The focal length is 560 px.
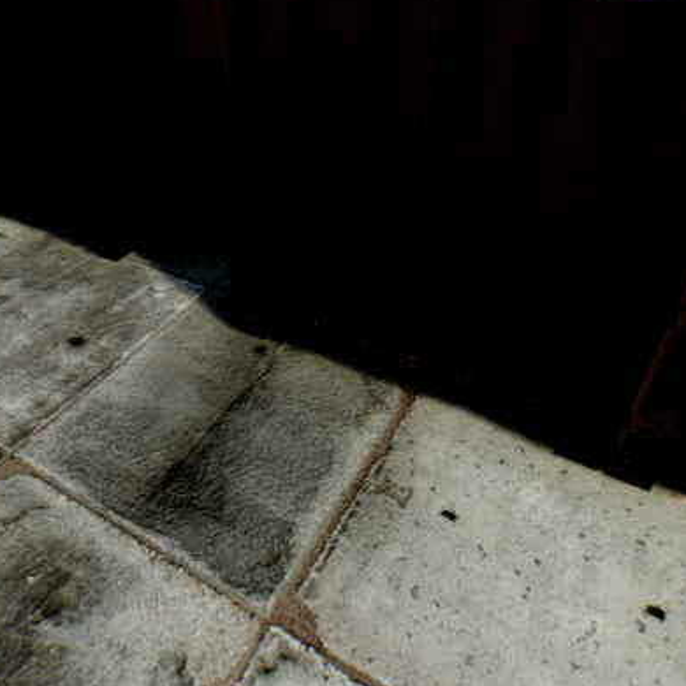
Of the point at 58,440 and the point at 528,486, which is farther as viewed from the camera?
the point at 58,440

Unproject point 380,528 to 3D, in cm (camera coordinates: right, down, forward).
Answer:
(20, 97, 312)

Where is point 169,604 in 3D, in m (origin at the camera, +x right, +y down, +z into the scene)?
(-0.83, 1.24, 2.86)

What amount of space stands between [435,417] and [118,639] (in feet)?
6.74

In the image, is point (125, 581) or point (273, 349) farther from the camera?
point (273, 349)

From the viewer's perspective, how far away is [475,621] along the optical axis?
278cm

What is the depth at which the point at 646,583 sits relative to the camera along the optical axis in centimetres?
290

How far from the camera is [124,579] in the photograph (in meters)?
2.95

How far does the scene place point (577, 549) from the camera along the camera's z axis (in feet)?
9.92

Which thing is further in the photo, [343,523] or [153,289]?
[153,289]

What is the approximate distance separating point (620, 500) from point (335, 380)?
183 centimetres

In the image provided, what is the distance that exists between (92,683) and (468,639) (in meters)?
1.67

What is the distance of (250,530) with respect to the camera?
313cm

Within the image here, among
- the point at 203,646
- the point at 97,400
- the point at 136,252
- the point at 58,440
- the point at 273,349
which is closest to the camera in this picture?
the point at 203,646

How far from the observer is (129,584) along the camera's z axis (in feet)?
9.62

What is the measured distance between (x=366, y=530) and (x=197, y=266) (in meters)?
2.83

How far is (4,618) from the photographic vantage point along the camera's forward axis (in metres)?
2.83

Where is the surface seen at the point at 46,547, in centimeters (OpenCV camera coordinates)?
(-155, 105, 307)

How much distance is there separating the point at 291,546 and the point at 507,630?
111cm

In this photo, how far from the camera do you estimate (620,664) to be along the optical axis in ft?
8.69

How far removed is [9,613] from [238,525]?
1.12 meters

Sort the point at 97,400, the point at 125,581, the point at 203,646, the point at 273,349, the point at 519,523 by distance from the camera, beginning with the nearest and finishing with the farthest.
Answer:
the point at 203,646 < the point at 125,581 < the point at 519,523 < the point at 97,400 < the point at 273,349

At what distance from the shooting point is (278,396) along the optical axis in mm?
3806
